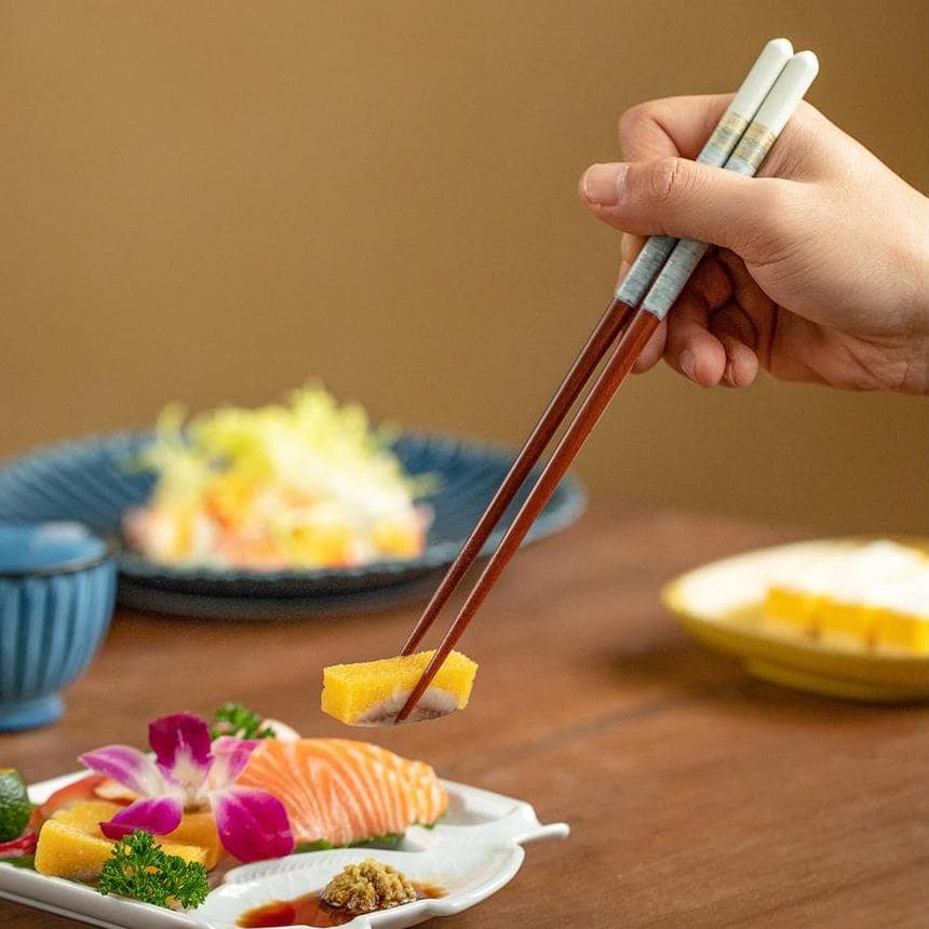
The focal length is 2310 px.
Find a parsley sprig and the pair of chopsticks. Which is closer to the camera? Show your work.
Parsley sprig: pixel (152, 874), depth ≈ 62.0 cm
Pair of chopsticks: pixel (623, 331), depth ≈ 69.2 cm
Comparison: 62.0 < 69.2
Answer: parsley sprig
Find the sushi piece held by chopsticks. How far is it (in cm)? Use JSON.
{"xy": [394, 689], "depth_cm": 65.1}
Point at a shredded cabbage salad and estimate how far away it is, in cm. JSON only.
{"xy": [277, 488], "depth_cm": 105.3}
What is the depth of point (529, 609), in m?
0.984
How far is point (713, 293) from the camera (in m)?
0.841
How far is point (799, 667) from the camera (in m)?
0.868
